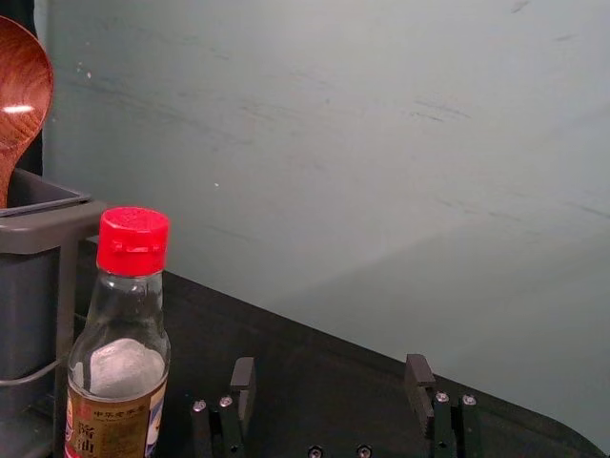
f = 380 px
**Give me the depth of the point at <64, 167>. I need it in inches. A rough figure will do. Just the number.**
34

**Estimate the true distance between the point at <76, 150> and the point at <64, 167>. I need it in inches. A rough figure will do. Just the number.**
2

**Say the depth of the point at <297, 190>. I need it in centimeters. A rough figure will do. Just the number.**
72

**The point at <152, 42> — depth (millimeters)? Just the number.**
717

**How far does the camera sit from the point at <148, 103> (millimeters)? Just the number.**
755

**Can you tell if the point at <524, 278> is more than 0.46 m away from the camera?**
yes

